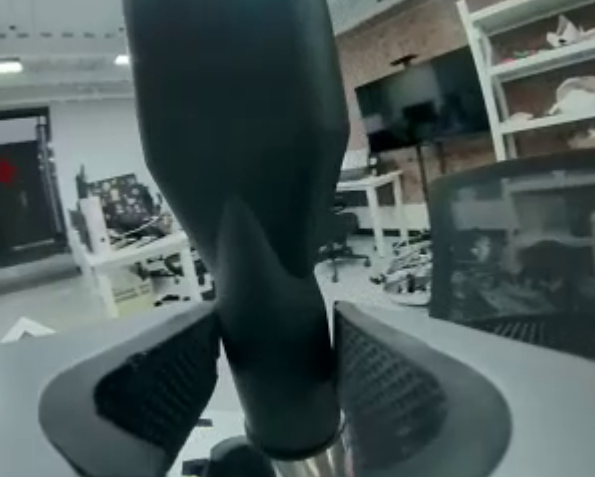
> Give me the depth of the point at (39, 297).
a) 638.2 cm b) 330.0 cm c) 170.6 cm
b)
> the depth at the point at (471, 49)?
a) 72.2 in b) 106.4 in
a)
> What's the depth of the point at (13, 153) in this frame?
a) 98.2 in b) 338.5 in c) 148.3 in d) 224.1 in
c)
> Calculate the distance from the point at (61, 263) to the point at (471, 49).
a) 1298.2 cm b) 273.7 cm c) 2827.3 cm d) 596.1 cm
d)
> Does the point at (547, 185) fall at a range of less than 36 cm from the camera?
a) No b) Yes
a)
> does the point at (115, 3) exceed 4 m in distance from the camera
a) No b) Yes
a)
